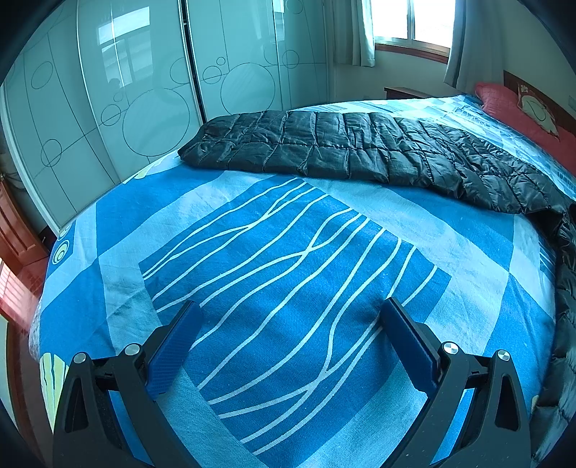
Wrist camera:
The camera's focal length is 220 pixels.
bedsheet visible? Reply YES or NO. YES
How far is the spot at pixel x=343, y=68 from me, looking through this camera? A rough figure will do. Roughly 61 in
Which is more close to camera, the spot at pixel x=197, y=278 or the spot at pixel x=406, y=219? The spot at pixel x=197, y=278
